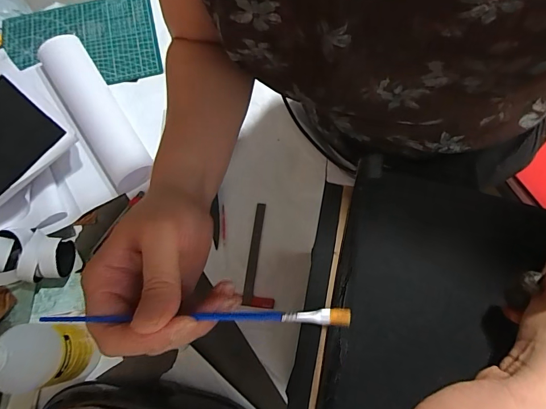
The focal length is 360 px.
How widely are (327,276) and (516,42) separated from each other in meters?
0.174

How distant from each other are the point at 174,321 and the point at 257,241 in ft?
1.343

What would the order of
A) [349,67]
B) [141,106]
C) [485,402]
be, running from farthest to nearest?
[141,106], [349,67], [485,402]

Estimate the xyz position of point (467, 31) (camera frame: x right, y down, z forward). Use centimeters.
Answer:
(11.2, -9.9, 19.8)

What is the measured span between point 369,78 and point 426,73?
1.56 inches

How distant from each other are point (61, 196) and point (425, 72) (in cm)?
61.4

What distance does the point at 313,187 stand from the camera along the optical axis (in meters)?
0.632

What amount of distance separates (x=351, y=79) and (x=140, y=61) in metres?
0.599

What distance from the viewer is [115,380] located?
0.543m

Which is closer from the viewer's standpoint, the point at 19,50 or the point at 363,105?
the point at 363,105

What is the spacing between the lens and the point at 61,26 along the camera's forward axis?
77.0cm

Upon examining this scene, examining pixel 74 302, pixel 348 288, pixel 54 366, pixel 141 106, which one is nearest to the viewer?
pixel 348 288

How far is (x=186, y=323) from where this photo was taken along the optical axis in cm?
19.6

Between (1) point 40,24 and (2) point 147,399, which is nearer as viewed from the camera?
(2) point 147,399

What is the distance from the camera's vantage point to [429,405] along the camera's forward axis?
0.498 ft

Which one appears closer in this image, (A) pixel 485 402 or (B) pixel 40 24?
(A) pixel 485 402

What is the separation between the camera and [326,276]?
0.220 m

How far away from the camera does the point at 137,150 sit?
639 mm

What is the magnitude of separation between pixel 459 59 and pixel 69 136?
0.598m

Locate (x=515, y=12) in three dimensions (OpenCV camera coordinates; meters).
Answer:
(0.128, -0.101, 0.180)

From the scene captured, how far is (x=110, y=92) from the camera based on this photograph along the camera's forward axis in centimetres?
69.4

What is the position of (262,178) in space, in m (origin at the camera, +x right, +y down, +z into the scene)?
(-0.016, -0.045, 0.633)

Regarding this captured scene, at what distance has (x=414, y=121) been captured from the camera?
0.958 ft
